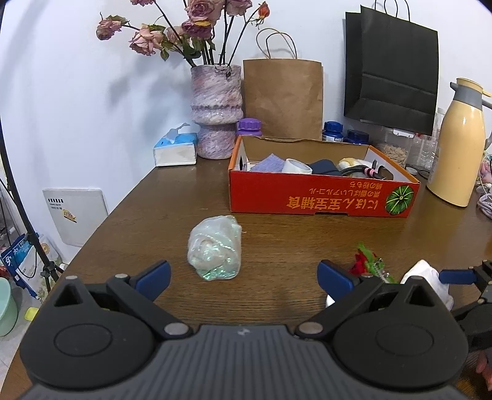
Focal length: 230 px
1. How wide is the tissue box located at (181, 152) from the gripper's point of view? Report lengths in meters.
It measures about 0.065 m.
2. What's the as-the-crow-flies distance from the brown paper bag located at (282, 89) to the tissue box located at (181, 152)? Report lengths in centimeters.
About 29.2 cm.
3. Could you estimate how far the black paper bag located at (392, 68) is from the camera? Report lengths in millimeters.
Its depth is about 416 mm.
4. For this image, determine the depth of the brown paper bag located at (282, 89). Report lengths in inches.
Estimated at 20.2 in.
